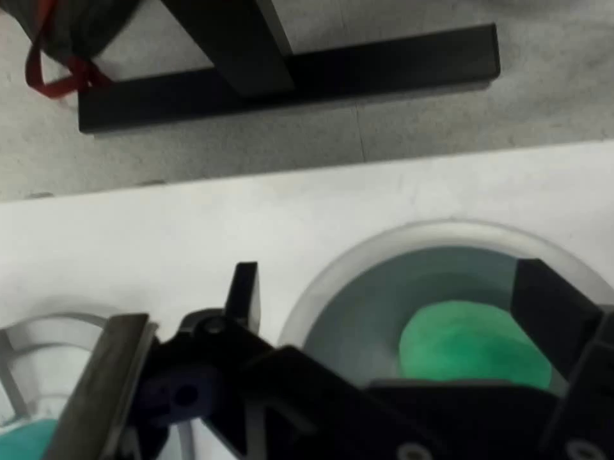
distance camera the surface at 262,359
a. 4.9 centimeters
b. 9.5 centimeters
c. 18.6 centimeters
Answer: b
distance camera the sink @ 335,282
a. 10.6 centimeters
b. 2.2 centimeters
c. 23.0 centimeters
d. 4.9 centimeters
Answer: c
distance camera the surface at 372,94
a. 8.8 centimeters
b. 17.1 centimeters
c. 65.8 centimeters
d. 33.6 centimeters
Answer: c
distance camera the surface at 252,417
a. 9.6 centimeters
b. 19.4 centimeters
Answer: a
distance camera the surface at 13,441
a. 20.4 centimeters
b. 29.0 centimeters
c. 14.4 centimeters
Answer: a
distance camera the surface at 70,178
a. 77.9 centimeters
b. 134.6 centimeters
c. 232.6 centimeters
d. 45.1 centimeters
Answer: a
